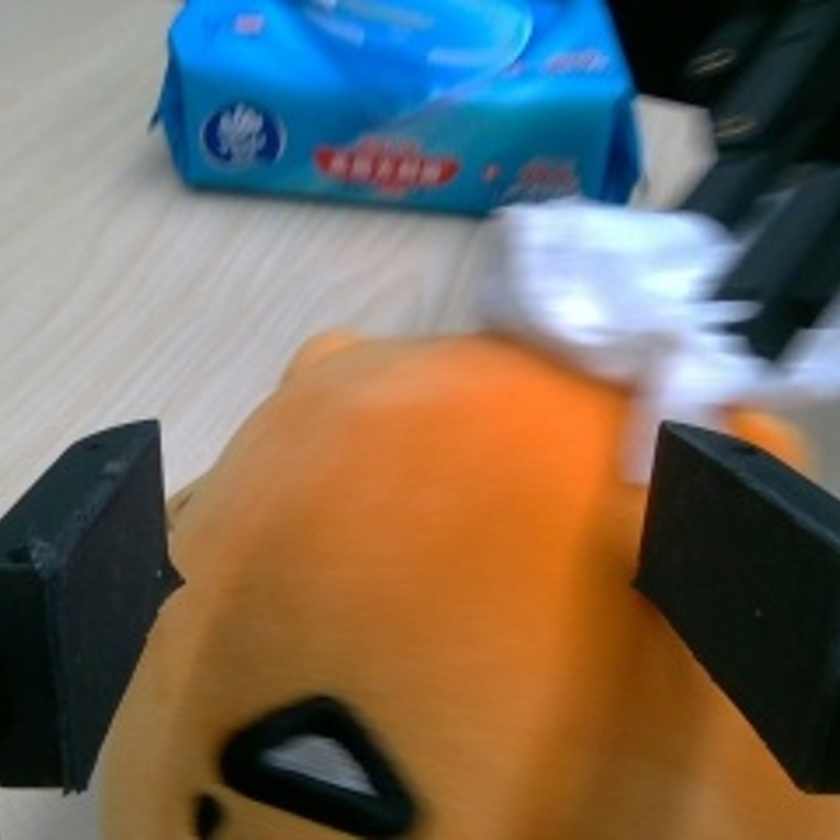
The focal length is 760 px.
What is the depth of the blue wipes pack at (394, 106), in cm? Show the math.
Actual size ≈ 19.3 cm
Endpoints: (159, 106), (628, 106)
Size in pixels = 628 - 159 = 469 px
Depth = focal length · actual size / size in pixels = 760 · 19.3 / 469 = 31.3 cm
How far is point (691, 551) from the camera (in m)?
0.085
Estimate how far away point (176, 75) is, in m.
0.311
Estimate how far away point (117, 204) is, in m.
0.338
